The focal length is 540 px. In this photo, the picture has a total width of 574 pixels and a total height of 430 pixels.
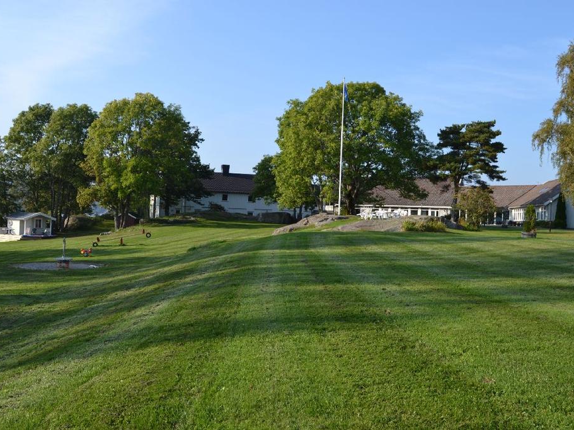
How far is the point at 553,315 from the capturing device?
8055 mm

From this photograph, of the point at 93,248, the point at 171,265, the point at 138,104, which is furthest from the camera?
the point at 138,104

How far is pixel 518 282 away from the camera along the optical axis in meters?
11.0

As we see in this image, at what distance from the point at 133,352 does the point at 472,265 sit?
9419 millimetres

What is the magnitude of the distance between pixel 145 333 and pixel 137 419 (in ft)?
10.4

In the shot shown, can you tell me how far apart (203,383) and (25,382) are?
98.2 inches

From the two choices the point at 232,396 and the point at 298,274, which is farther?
the point at 298,274

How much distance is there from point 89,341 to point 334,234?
17884 mm

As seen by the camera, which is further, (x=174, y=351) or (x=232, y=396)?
(x=174, y=351)

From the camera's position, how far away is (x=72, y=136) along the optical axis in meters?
61.4

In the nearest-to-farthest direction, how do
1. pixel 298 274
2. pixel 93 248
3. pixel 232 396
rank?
pixel 232 396
pixel 298 274
pixel 93 248

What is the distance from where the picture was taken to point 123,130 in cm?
5371

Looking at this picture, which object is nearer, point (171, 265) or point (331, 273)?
point (331, 273)

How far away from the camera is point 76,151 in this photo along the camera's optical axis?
60.6m

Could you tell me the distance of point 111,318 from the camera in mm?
10100

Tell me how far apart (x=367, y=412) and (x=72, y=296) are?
11.5m

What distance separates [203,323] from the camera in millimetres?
8332

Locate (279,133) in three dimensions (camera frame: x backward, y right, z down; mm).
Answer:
(-56246, -786, -8405)

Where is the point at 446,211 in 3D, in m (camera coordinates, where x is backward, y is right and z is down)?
(-70.61, 20.54, -0.41)

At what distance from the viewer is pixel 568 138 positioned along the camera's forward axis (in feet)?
103

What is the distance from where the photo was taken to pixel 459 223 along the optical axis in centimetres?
3627

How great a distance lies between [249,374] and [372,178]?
137 feet

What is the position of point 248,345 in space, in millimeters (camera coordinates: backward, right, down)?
(-6987, -495, 1685)
